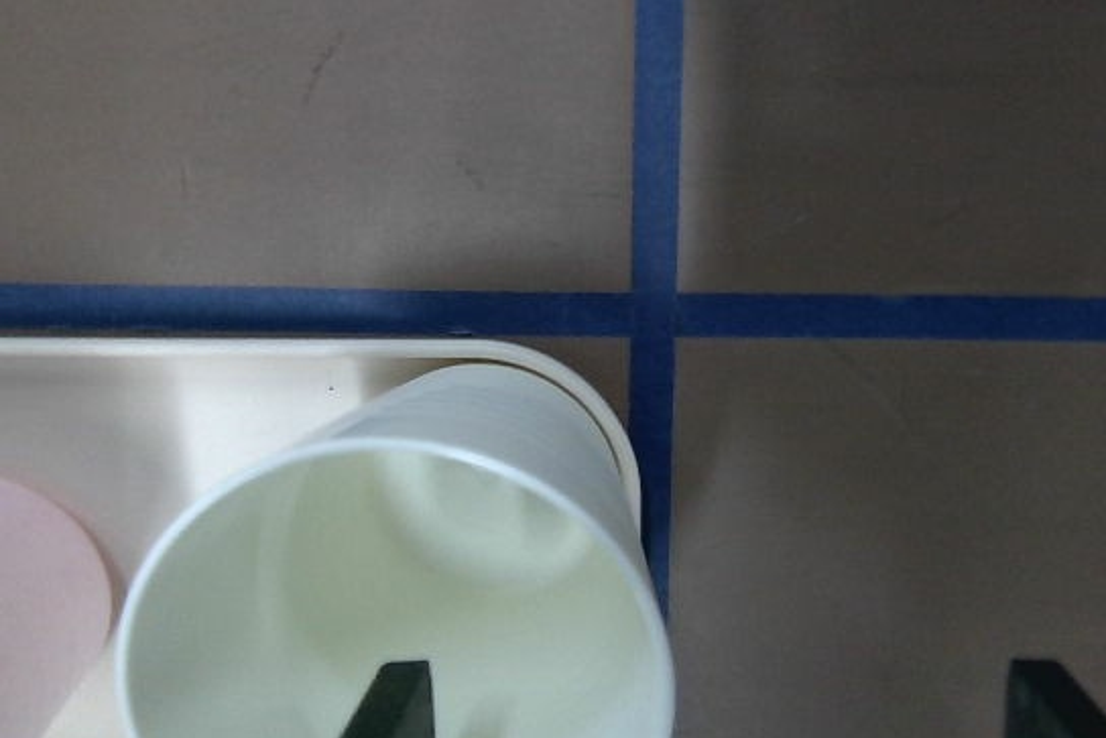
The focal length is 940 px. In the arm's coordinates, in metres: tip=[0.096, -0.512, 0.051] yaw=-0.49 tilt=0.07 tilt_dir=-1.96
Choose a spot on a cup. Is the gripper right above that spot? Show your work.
Cup: pixel (450, 529)
Going straight down, the gripper lands at: (709, 545)
Gap right in the picture ≈ -0.058 m
Gap up in the picture ≈ 0.007 m
Picture right, in the arm's axes = (cos(yaw), sin(yaw)) = (cos(-0.49), sin(-0.49)) = (0.882, -0.471)
Picture up, in the arm's axes = (-sin(yaw), cos(yaw)) = (0.471, 0.882)
Move = gap right × picture right + gap up × picture up = -0.058 × (0.882, -0.471) + 0.007 × (0.471, 0.882) = (-0.048, 0.033) m
Target = tip + move = (0.096, -0.512) + (-0.048, 0.033) = (0.048, -0.479) m
Length of the move = √((-0.048)² + 0.033²) = 0.058 m
Lined up (within 0.02 m)? 0.058 ≥ 0.02, so no
